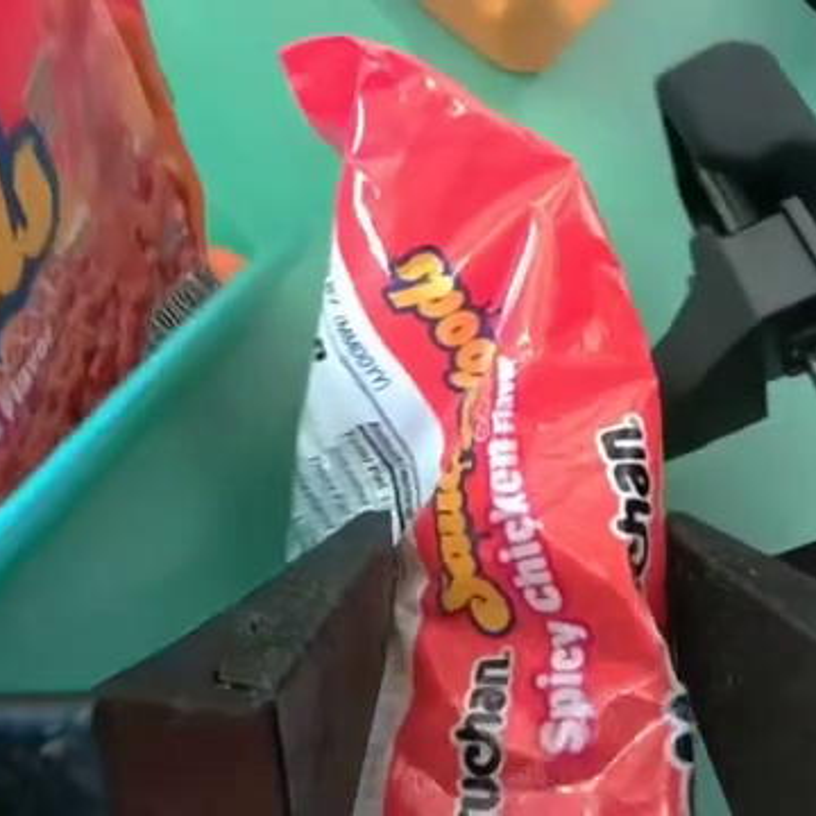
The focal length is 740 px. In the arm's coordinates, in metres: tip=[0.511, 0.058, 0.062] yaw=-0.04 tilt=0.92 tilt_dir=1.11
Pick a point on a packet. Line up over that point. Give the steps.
Packet: pixel (499, 431)
Going straight down, the gripper lands at: (527, 544)
Gap right in the picture ≈ -0.013 m
Gap up in the picture ≈ 0.009 m
Picture right, in the arm's axes = (cos(yaw), sin(yaw)) = (cos(-0.04), sin(-0.04)) = (0.999, -0.040)
Picture up, in the arm's axes = (-sin(yaw), cos(yaw)) = (0.040, 0.999)
Move = gap right × picture right + gap up × picture up = -0.013 × (0.999, -0.040) + 0.009 × (0.040, 0.999) = (-0.013, 0.010) m
Goal = tip + move = (0.511, 0.058) + (-0.013, 0.010) = (0.498, 0.068) m
Distance to move = √((-0.013)² + 0.010²) = 0.016 m
Already lined up (within 0.02 m)? 0.016 < 0.02, so yes
